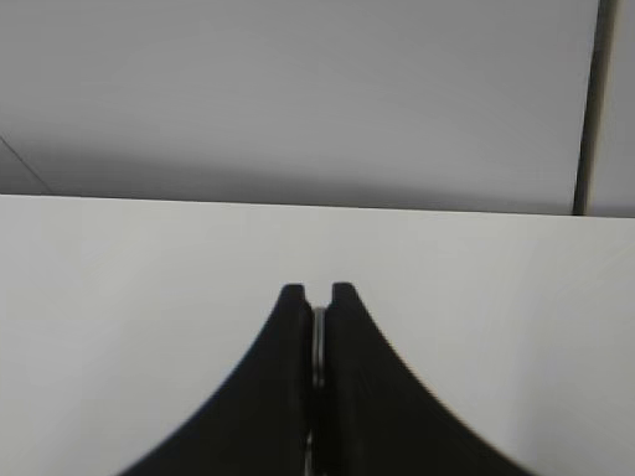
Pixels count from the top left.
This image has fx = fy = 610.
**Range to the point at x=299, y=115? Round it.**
Maybe 35 centimeters.

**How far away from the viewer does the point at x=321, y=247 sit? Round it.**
The depth is 35 centimeters.

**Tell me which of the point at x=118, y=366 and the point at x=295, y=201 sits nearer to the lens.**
The point at x=118, y=366, I think.

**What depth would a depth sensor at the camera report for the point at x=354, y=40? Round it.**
I'd say 29 centimeters.

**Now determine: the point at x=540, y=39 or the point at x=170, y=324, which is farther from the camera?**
The point at x=170, y=324 is the farther one.

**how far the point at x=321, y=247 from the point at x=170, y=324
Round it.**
I'd say 10 centimeters.

